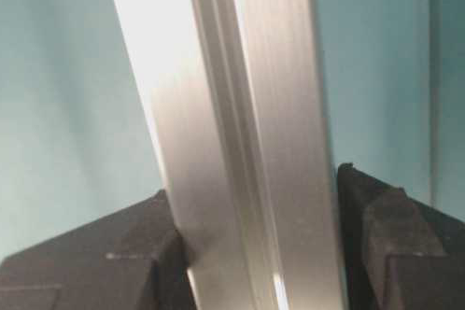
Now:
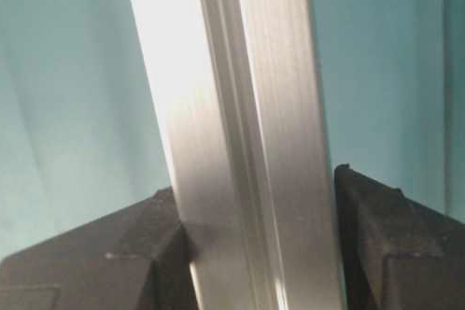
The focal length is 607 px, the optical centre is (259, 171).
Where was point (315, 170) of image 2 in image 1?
moved
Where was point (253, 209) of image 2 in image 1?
moved
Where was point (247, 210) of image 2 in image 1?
moved
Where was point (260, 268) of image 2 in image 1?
moved
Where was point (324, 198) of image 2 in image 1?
moved
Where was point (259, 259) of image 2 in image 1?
moved
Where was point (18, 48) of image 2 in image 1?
out of view
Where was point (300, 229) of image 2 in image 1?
moved
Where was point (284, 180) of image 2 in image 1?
moved
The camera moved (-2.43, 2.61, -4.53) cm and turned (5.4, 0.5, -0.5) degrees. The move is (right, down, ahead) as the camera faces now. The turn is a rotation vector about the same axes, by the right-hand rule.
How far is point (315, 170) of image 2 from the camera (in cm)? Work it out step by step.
In image 1: it moved, so can't triangulate
Depth ≈ 11.3 cm
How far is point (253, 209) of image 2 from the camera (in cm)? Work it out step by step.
In image 1: it moved, so can't triangulate
Depth ≈ 11.9 cm
